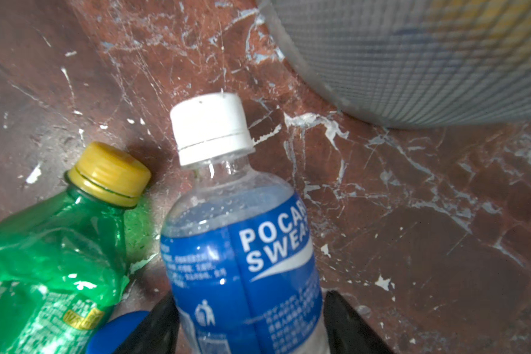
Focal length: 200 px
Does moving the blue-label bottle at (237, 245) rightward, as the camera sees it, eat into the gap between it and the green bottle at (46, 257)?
No
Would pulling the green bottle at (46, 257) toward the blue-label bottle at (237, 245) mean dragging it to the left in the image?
No
